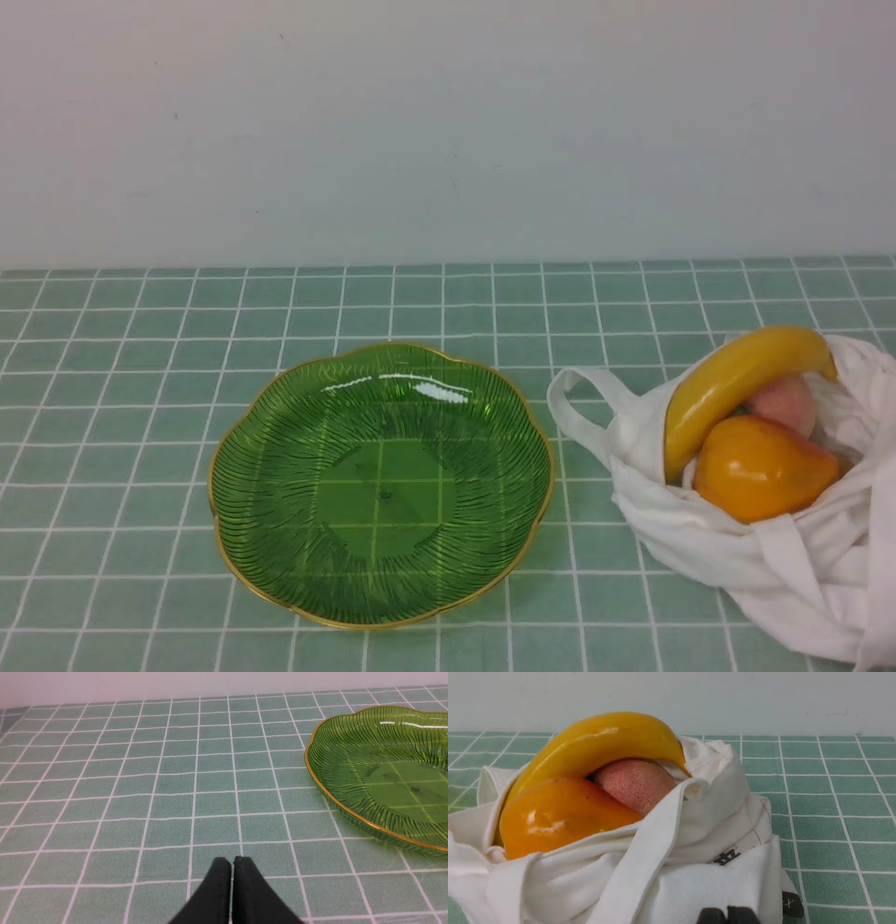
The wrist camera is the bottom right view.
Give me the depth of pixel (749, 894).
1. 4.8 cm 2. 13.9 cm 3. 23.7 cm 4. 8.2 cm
3
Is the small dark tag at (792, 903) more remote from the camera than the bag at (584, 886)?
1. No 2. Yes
2
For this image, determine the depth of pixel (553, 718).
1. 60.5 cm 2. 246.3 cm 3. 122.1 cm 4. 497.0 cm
1
